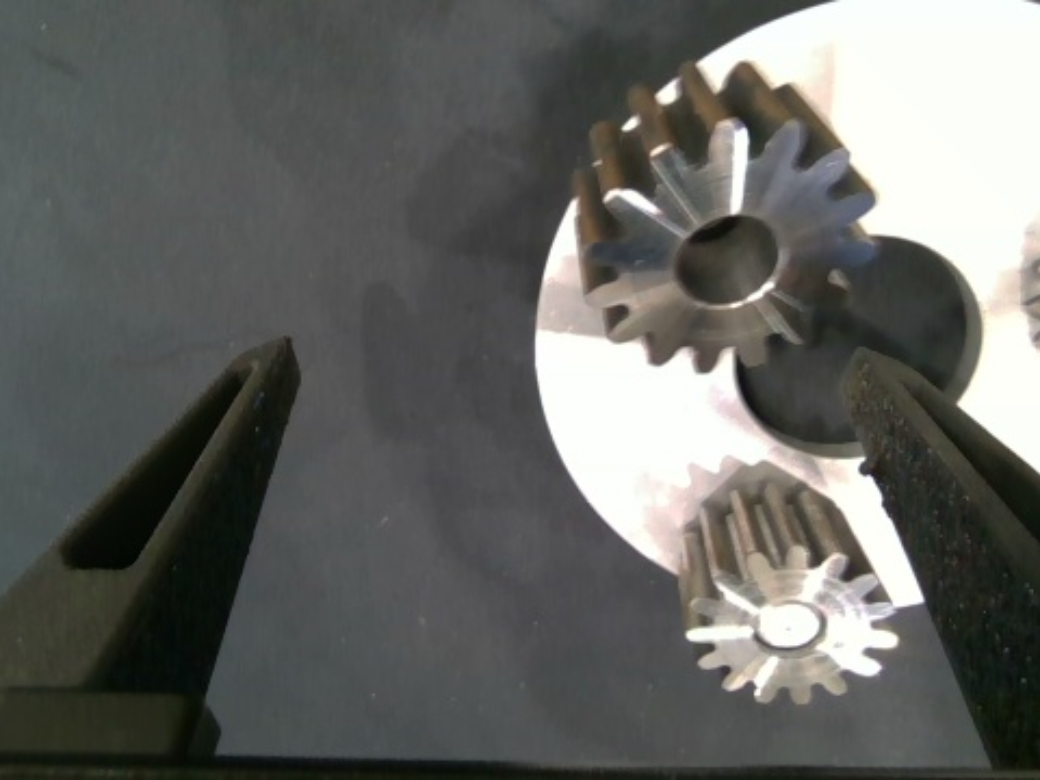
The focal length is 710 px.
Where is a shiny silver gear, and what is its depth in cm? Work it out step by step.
Position in the image: (763, 191)
Edges: (620, 307), (833, 185)
Apparent size = sqrt((833 - 620)^2 + (307 - 185)^2) = 245 px
Physical size ≈ 3.3 cm
Distance from the camera = focal length * physical size / apparent size = 710 * 3.3 / 245 = 9.6 cm
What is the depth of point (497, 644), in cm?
20.1
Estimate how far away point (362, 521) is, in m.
0.19
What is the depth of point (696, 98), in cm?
9.7
